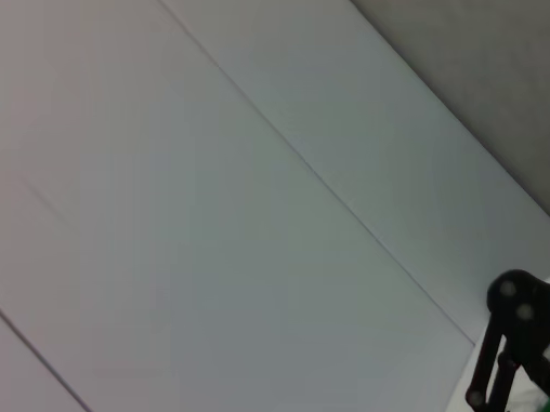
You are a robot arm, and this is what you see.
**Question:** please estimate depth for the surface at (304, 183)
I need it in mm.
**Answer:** approximately 669 millimetres

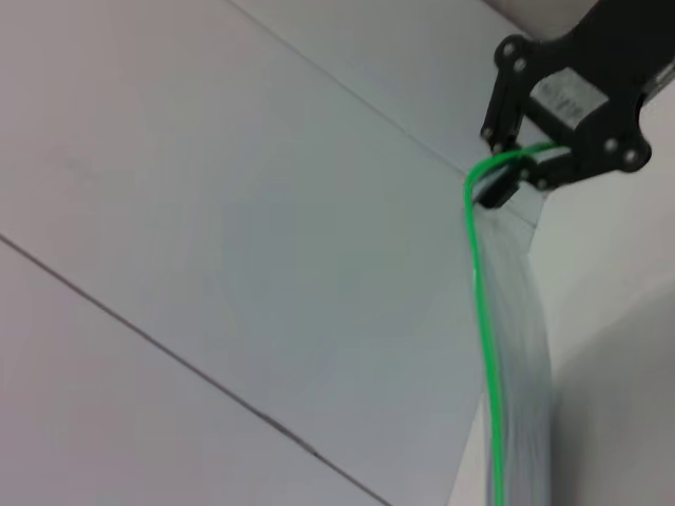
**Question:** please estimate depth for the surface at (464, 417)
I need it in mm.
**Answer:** approximately 523 millimetres

